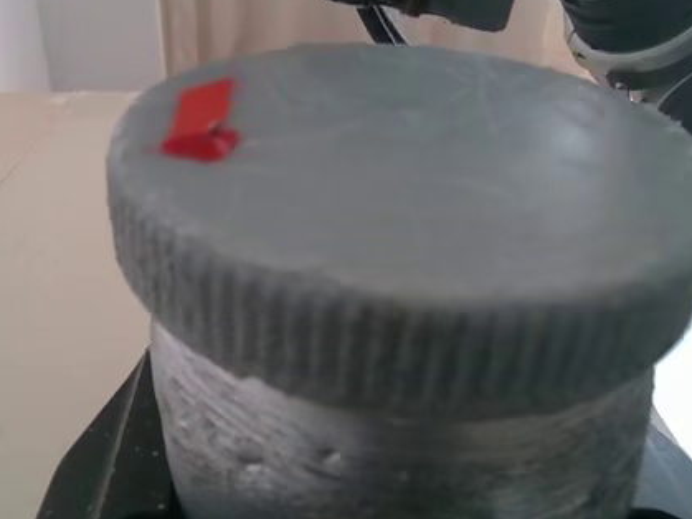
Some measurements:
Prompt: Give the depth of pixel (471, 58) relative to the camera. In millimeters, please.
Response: Approximately 77 mm

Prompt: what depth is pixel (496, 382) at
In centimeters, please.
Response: Approximately 5.6 cm

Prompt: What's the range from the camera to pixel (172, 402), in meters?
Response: Approximately 0.059 m

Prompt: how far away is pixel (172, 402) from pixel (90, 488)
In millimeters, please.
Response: Approximately 12 mm

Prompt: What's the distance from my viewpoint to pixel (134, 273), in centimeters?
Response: Approximately 5.9 cm

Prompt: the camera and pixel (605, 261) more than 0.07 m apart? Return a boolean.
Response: False

